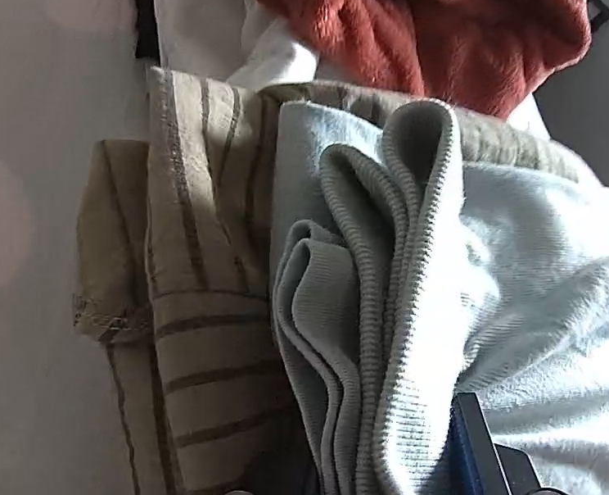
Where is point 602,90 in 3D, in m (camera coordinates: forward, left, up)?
(0.910, -0.615, 0.348)

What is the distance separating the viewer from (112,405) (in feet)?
0.538

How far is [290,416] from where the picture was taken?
0.345ft

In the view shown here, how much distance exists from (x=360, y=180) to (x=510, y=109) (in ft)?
0.598

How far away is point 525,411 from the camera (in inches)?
4.74

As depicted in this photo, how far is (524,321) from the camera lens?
0.131 m

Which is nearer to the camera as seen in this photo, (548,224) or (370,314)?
(370,314)

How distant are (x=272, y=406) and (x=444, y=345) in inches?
1.52

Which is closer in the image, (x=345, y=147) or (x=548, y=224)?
(x=345, y=147)

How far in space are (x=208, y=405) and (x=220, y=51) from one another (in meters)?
0.163

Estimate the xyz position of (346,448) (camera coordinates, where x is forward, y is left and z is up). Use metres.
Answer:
(0.083, -0.007, -0.035)

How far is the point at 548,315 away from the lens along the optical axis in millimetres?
135

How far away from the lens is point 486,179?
149 millimetres

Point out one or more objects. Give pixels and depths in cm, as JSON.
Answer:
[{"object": "beige striped garment", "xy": [202, 312], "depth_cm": 10.7}, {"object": "pale blue garment", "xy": [554, 296], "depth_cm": 13.8}]

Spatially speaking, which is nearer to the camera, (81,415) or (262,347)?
(262,347)

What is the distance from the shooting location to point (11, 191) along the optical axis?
0.186 metres

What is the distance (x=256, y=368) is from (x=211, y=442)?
1.9cm

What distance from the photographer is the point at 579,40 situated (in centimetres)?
24.6
